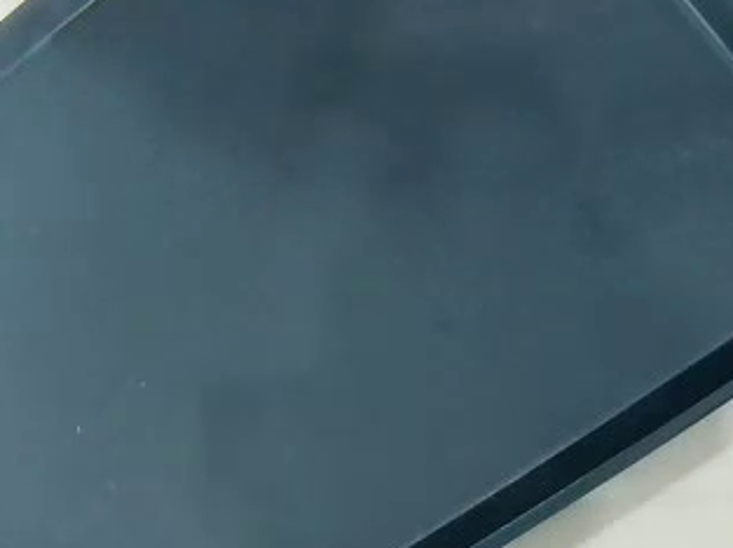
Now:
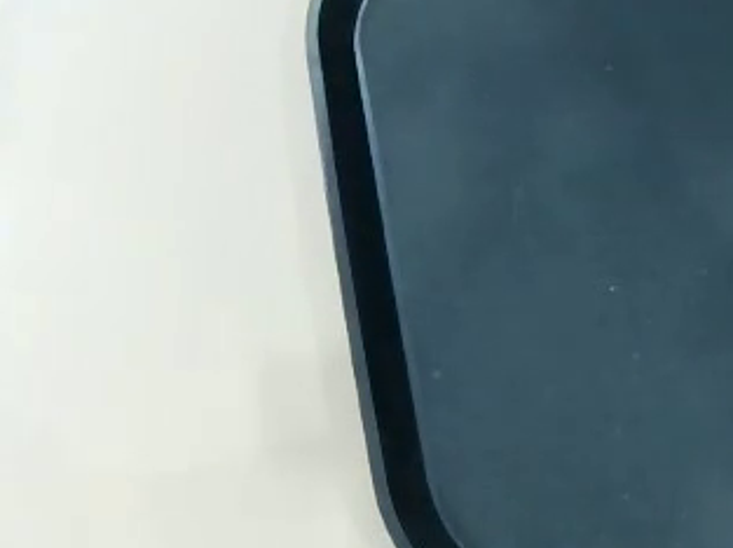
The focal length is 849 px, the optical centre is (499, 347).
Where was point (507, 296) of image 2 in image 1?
[20, 459]
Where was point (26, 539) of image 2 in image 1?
out of view
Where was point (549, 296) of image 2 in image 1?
[46, 448]
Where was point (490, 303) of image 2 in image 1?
[11, 469]
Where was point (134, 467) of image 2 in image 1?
out of view
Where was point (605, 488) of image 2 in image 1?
out of view
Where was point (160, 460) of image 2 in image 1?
out of view
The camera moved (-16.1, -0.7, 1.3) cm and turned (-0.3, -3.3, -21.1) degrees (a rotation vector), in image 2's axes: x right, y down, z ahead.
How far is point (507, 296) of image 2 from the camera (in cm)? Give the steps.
Same point in image 1: (20, 459)
Lens distortion: too large to triangulate
Depth by eye ≈ 26.5 cm
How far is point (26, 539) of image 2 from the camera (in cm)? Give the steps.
Same point in image 1: out of view, so can't triangulate
Depth by eye ≈ 27.6 cm
